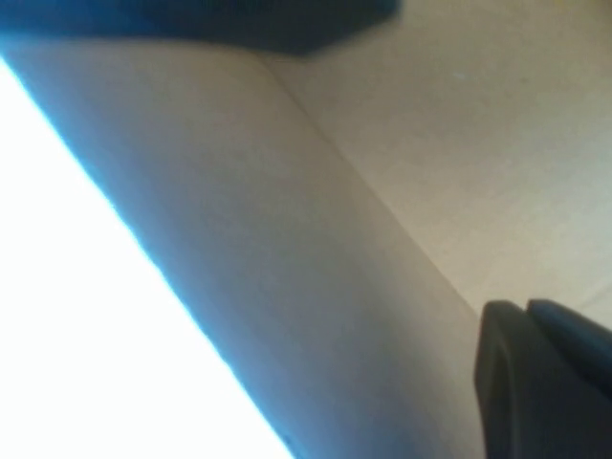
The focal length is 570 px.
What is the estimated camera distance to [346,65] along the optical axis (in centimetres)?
19.5

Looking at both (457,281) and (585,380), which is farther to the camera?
(457,281)

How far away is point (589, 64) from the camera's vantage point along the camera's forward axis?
0.172 meters

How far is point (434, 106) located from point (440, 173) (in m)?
0.022

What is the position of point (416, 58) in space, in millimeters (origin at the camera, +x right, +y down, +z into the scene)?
(39, -58, 188)

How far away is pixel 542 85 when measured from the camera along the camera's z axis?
177 millimetres

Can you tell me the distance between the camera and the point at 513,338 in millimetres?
98

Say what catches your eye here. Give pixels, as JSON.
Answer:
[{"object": "box wall", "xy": [286, 240]}]

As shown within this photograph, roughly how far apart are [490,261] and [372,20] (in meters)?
0.088

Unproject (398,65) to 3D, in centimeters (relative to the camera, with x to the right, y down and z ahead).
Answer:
(3.3, -5.6, 19.0)

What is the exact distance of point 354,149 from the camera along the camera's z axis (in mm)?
198

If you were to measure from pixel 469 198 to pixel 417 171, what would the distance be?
1.9 centimetres

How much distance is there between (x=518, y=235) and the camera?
0.185 metres

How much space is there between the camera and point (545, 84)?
177 millimetres

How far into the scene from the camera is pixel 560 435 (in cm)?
7.0

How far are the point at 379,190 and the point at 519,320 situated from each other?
9.8cm

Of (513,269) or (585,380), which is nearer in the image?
(585,380)
